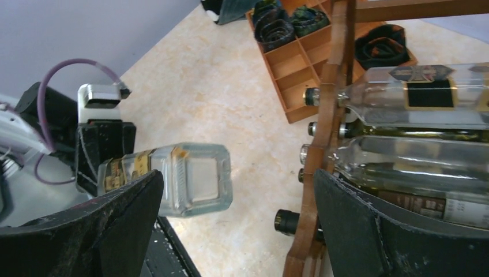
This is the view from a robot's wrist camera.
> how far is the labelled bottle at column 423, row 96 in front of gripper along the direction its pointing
14.3 centimetres.
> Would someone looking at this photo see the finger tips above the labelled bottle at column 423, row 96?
No.
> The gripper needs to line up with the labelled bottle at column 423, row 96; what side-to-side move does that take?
21.3 centimetres right.
